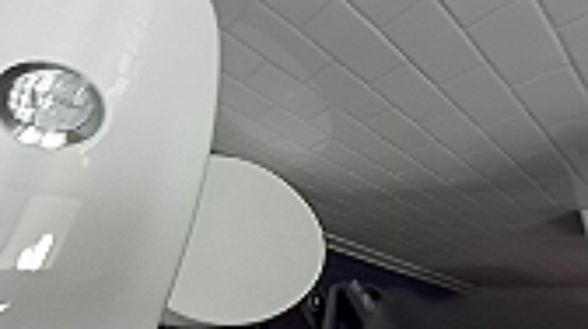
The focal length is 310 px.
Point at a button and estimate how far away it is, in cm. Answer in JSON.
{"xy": [50, 103], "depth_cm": 19.9}
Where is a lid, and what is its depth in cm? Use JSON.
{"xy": [250, 246], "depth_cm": 72.0}
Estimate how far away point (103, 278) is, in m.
0.19
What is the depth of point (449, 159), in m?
0.71
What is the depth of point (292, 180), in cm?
92.0
